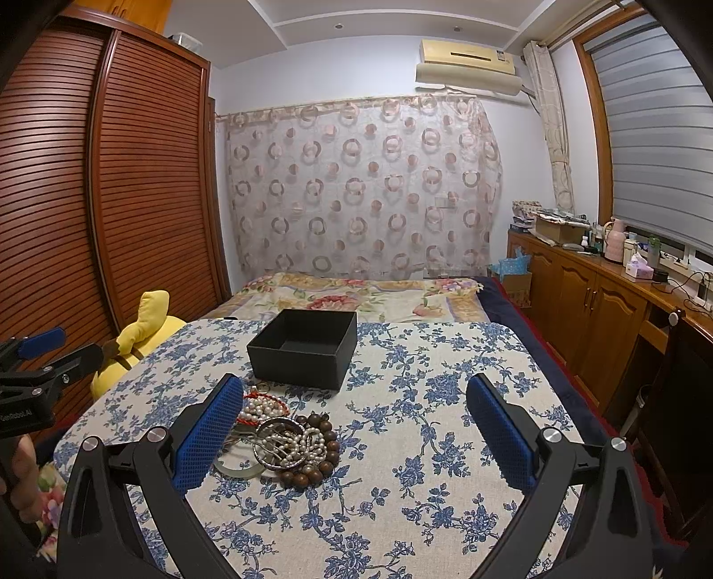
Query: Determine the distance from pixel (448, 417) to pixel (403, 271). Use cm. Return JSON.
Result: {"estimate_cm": 204.7}
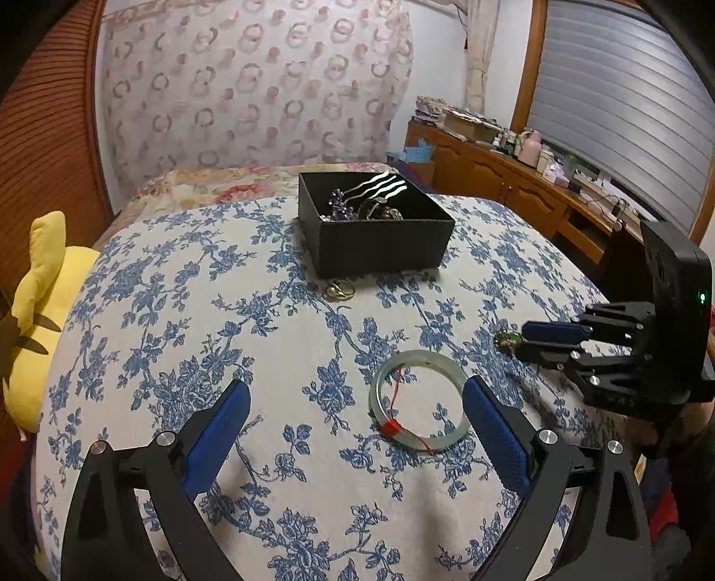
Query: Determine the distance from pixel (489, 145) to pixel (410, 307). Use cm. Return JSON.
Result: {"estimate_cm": 180.3}
